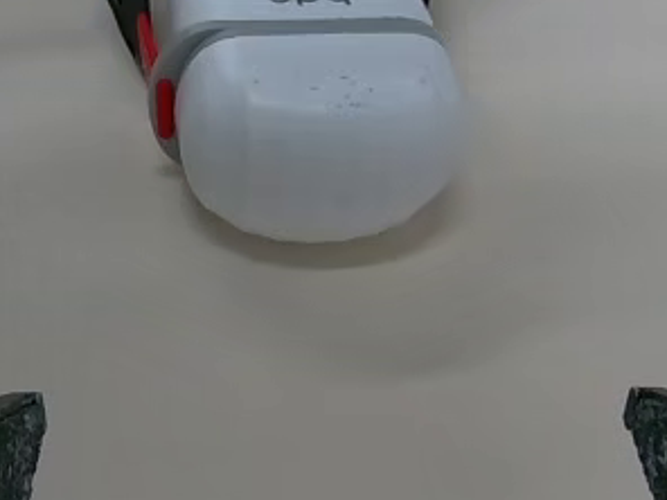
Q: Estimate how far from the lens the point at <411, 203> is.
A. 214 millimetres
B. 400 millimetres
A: A
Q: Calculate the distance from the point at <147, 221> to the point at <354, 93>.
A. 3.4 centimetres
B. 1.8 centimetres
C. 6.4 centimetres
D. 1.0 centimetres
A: C
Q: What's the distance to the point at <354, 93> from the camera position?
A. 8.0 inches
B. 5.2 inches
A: A
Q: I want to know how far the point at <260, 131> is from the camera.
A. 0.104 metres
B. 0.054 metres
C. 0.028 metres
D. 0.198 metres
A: D
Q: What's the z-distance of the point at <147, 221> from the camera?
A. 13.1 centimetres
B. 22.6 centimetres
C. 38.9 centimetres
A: B
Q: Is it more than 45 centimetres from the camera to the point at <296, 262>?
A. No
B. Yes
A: A
